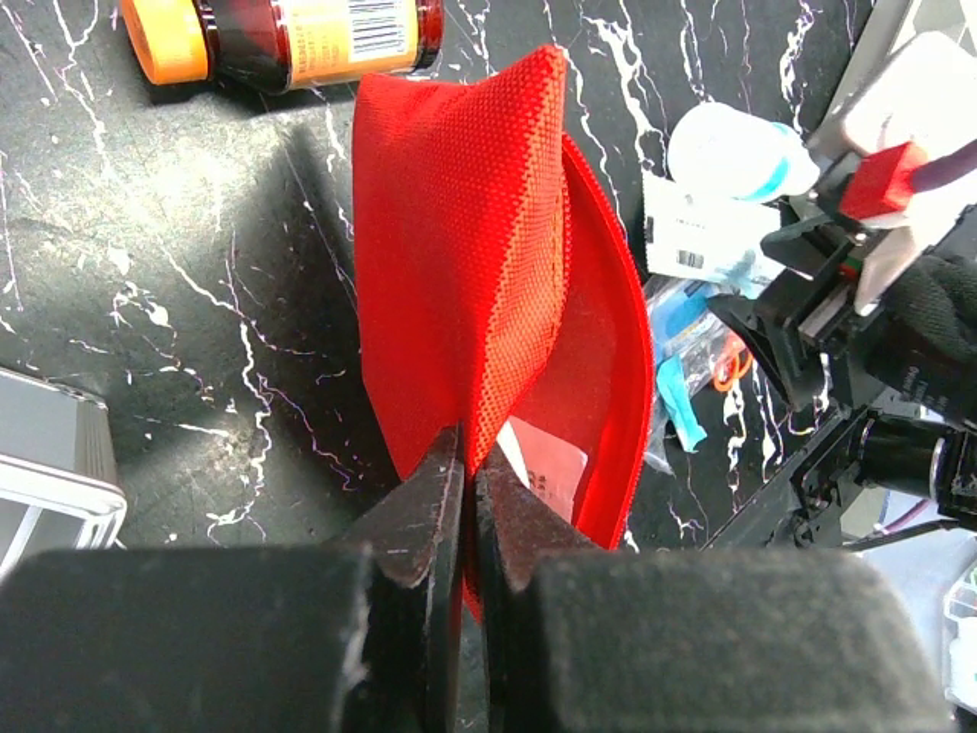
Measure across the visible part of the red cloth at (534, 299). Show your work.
Real span ≈ 8.1 cm
Endpoints: (359, 313), (640, 292)
Span in the image = √((640 − 359)² + (313 − 292)²) = 282 px
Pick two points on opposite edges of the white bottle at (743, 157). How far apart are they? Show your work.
Real span ≈ 4.2 cm
Endpoints: (736, 197), (752, 116)
Span in the image = √((752 − 736)² + (197 − 116)²) = 83 px
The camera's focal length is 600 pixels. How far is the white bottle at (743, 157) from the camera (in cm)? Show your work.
Depth = focal length × real span / span in the image = 600 × 4.2 / 83 = 30.4 cm
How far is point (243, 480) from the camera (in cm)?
23.2
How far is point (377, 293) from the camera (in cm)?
16.4
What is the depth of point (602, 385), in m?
0.179
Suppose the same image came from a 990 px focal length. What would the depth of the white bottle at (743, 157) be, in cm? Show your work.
Depth = focal length × real span / span in the image = 990 × 4.2 / 83 = 50.1 cm
